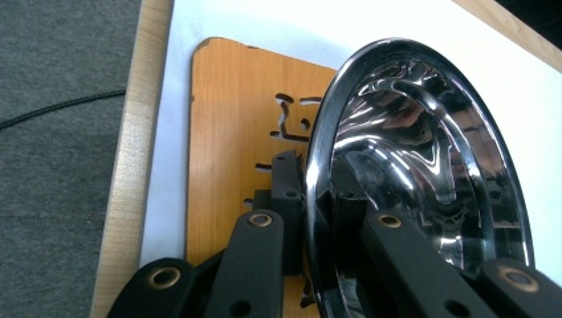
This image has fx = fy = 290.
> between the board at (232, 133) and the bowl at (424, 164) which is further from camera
The bowl.
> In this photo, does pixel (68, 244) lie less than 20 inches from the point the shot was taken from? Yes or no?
No.
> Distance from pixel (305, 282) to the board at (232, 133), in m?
0.066 metres.
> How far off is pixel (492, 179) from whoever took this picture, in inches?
6.3 inches.
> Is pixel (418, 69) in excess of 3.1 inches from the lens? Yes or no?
Yes.
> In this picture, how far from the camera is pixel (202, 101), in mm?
118 millimetres.
